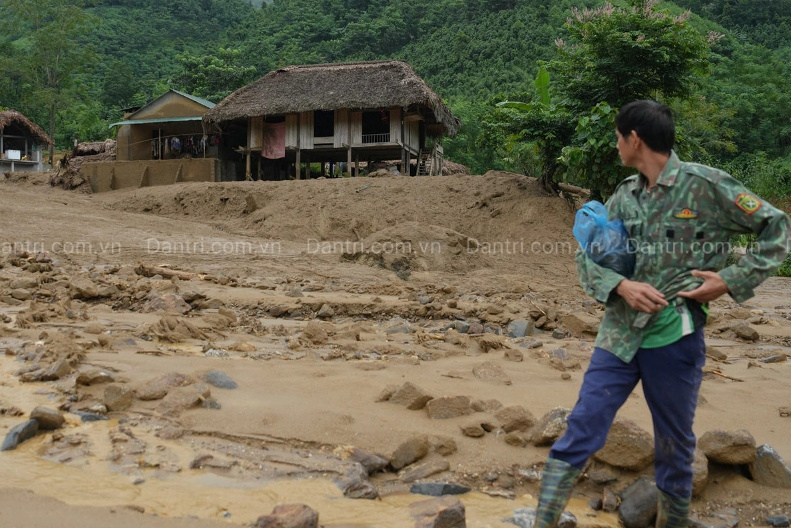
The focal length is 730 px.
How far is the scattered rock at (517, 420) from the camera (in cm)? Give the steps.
Opposite edges: (497, 422), (533, 416)
Actual size ~ 18.7 cm
Size in the image = sqrt((533 - 497)**2 + (422 - 416)**2) = 36 px
Distance from the camera = focal length * actual size / size in the image = 730 * 18.7 / 36 = 379.2 cm
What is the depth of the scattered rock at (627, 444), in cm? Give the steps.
Opposite edges: (607, 435), (652, 462)
Actual size ~ 23.1 cm
Size in the image = sqrt((652 - 607)**2 + (462 - 435)**2) = 52 px
Distance from the camera = focal length * actual size / size in the image = 730 * 23.1 / 52 = 324.3 cm
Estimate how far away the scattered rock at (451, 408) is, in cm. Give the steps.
Opposite edges: (426, 409), (471, 404)
Actual size ~ 24.7 cm
Size in the image = sqrt((471 - 426)**2 + (409 - 404)**2) = 45 px
Distance from the camera = focal length * actual size / size in the image = 730 * 24.7 / 45 = 400.7 cm
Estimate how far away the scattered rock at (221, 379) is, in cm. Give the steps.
Opposite edges: (202, 373), (237, 387)
Actual size ~ 23.4 cm
Size in the image = sqrt((237 - 202)**2 + (387 - 373)**2) = 38 px
Distance from the camera = focal length * actual size / size in the image = 730 * 23.4 / 38 = 449.5 cm
